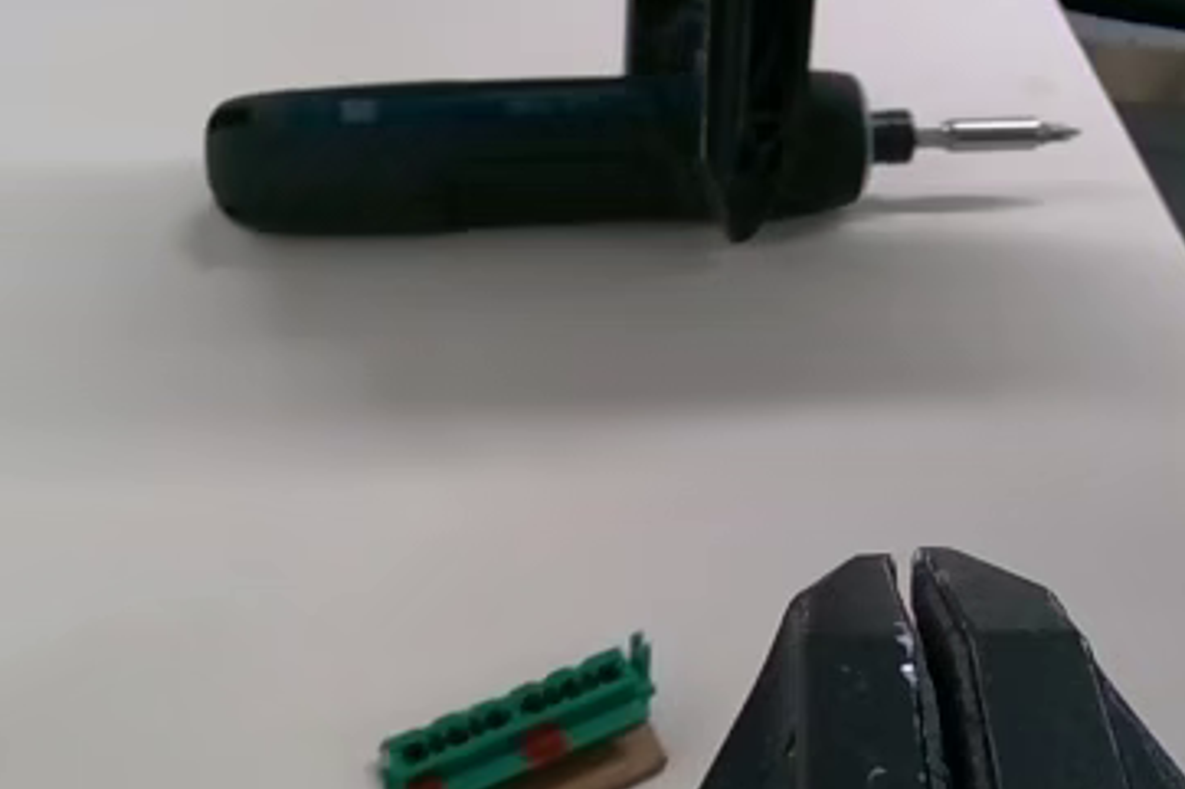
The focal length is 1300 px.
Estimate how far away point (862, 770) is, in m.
0.069
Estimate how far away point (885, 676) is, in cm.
7.6
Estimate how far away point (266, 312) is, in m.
0.334
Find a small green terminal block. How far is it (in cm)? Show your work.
Position in the image: (590, 705)
Edges: (383, 787), (649, 676)
Apparent span = √((649 − 383)² + (787 − 676)²) = 288 px
True span ≈ 4.7 cm
Depth = focal length × true span / apparent span = 1300 × 4.7 / 288 = 21.2 cm
